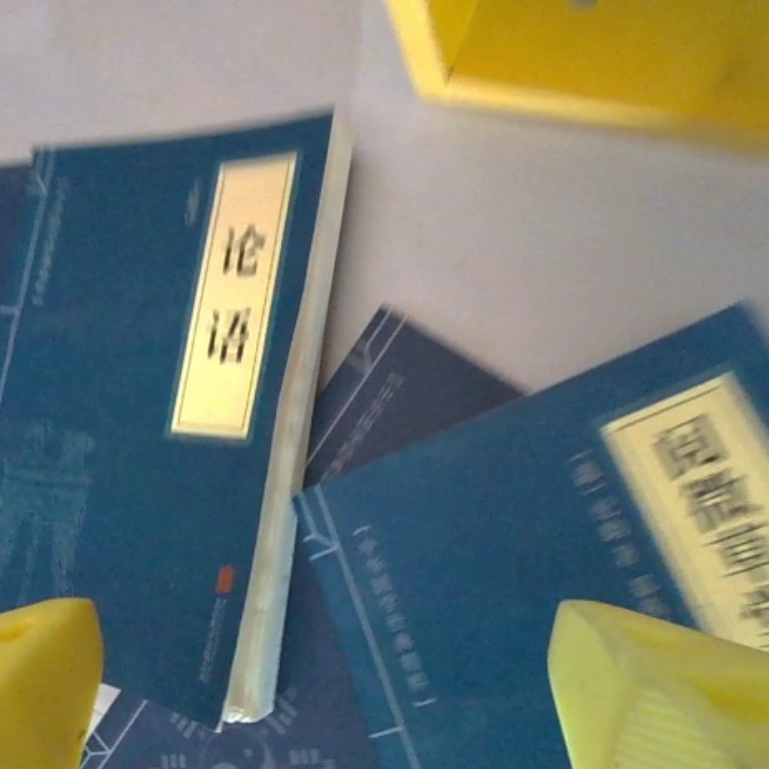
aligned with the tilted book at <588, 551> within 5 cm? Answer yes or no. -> no
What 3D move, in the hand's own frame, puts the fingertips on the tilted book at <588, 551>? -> right by 6.5 cm / down by 3.4 cm / forward by 5.9 cm
